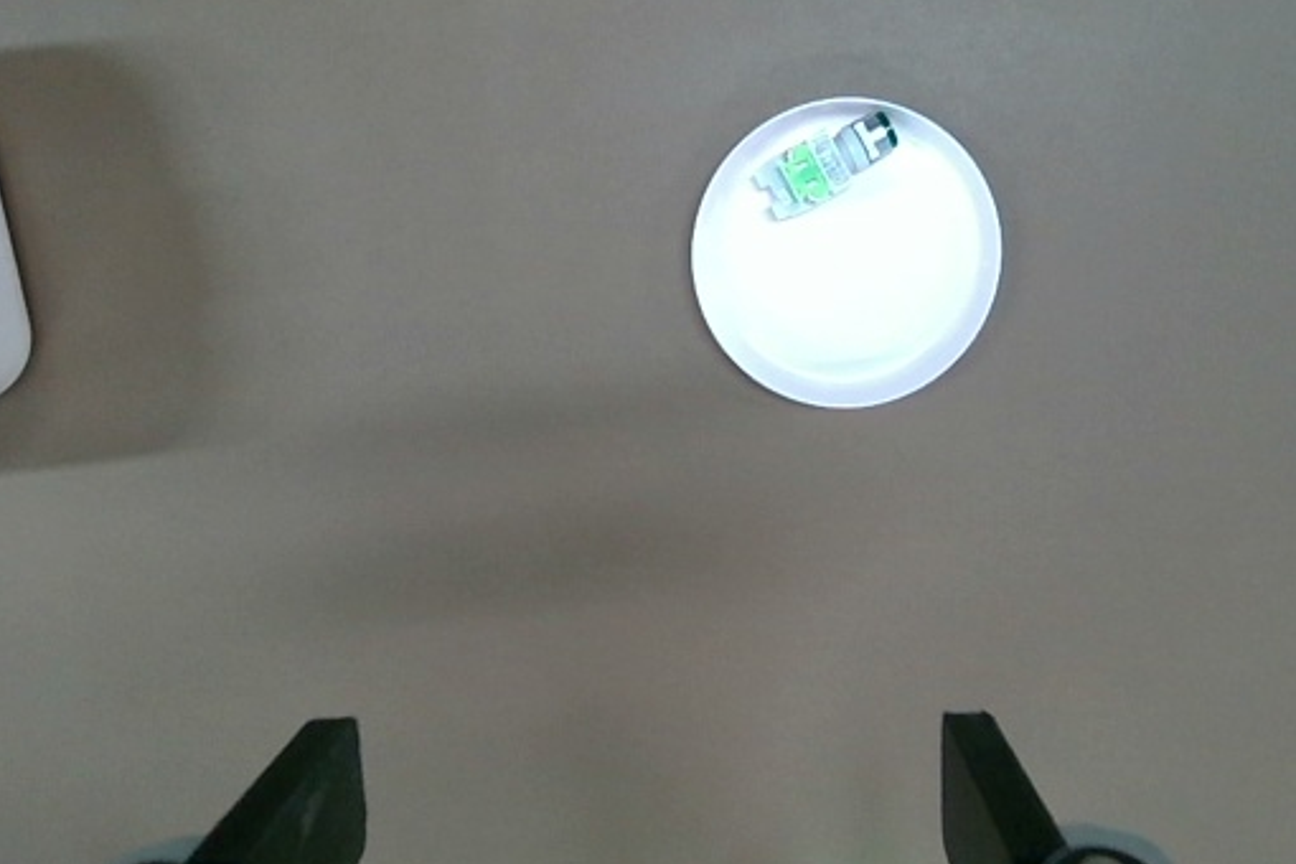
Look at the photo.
- Judging by the image, how wide do you think the white plate at (844, 306) is?
- roughly 0.184m
